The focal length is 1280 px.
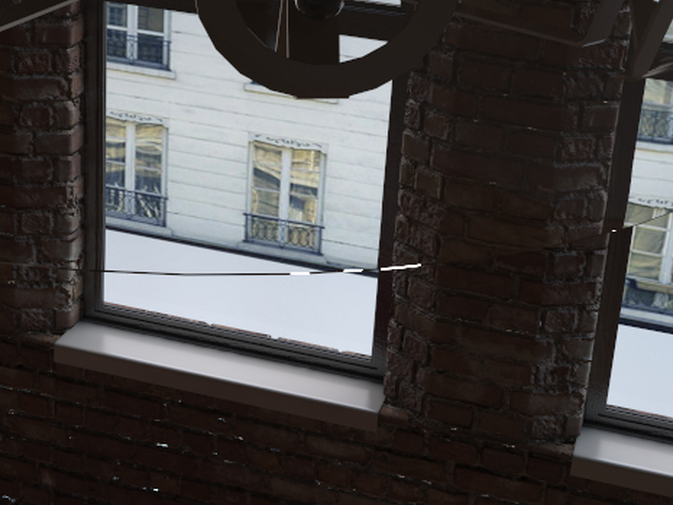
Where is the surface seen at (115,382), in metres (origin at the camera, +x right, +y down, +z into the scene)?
(-0.63, 0.36, 3.70)

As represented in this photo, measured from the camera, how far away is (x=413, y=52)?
49 centimetres

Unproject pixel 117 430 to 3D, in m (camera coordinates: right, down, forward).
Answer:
(-0.63, 0.51, 3.77)

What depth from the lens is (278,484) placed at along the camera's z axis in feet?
12.0

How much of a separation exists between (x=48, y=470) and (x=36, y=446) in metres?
0.08

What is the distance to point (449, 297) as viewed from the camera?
329cm

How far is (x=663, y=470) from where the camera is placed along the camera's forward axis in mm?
3325

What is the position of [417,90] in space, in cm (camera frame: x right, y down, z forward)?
(3, -6, 49)

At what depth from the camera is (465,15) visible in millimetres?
486

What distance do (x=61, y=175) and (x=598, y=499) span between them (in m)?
3.08

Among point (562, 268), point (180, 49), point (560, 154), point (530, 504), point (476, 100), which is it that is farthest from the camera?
point (530, 504)

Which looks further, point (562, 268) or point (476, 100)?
point (562, 268)

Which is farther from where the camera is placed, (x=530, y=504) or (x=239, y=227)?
(x=530, y=504)

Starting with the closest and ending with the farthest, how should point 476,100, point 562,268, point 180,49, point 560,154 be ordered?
1. point 180,49
2. point 476,100
3. point 560,154
4. point 562,268

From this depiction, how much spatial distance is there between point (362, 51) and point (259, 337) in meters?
3.24

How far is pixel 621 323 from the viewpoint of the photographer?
11.1 ft

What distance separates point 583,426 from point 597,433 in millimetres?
42

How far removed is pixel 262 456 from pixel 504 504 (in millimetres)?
674

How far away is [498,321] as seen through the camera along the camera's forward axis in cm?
328

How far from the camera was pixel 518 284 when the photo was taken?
323cm

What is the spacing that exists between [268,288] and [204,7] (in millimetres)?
3177

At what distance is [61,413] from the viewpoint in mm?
3788

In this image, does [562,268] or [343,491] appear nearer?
[562,268]
